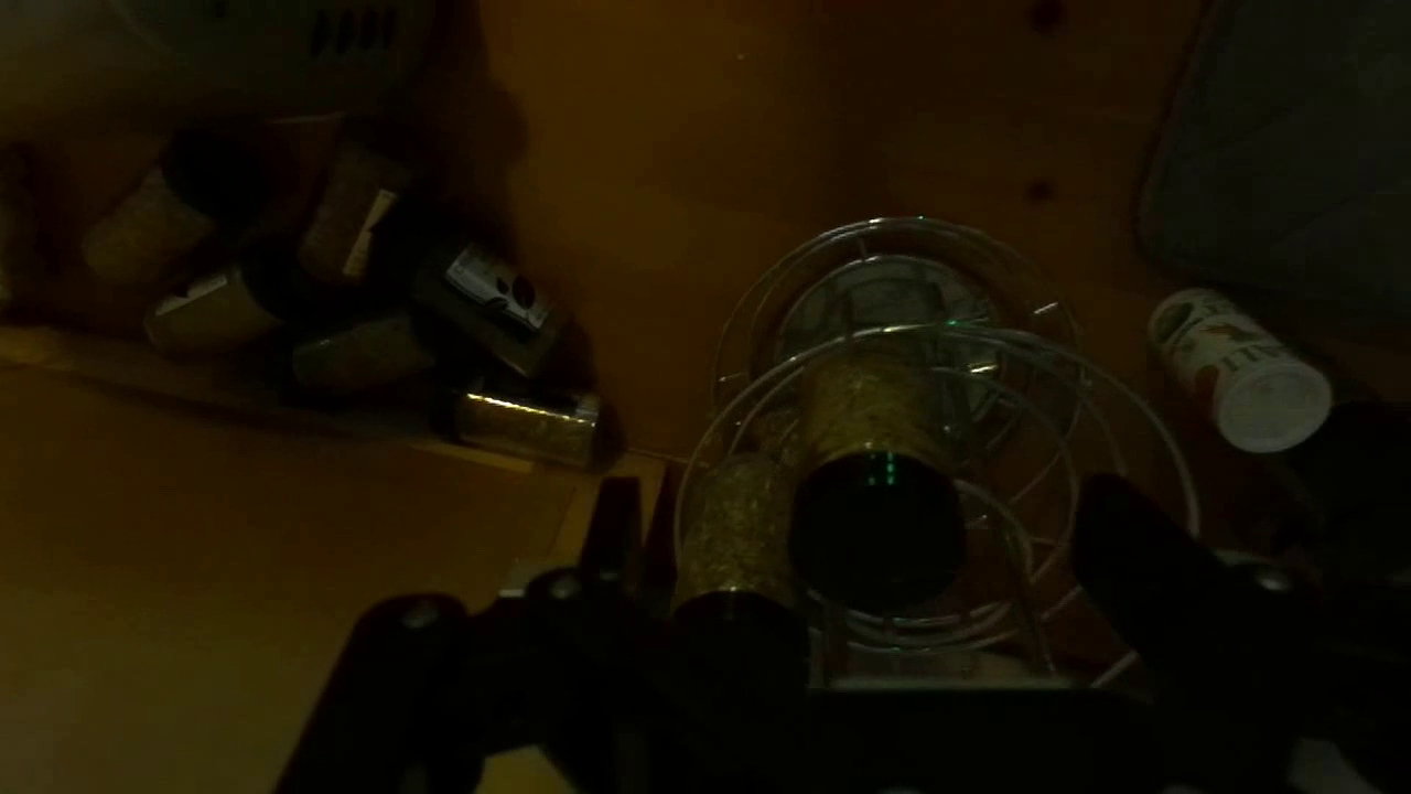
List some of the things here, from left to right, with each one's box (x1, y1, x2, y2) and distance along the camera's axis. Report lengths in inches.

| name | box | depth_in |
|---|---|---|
| spice jar | [0, 146, 41, 315] | 17.5 |
| spice jar | [82, 132, 269, 283] | 15.6 |
| spice jar | [144, 253, 334, 355] | 16.3 |
| spice jar | [290, 309, 437, 397] | 16.7 |
| spice jar | [299, 140, 411, 286] | 15.0 |
| spice jar | [411, 229, 568, 377] | 15.6 |
| spice jar | [432, 375, 608, 469] | 17.4 |
| spice jar | [674, 453, 795, 609] | 10.4 |
| spice jar | [788, 339, 966, 613] | 8.0 |
| gray quilted mat | [1139, 0, 1411, 318] | 14.3 |
| white cylindrical container | [1148, 289, 1333, 453] | 12.9 |

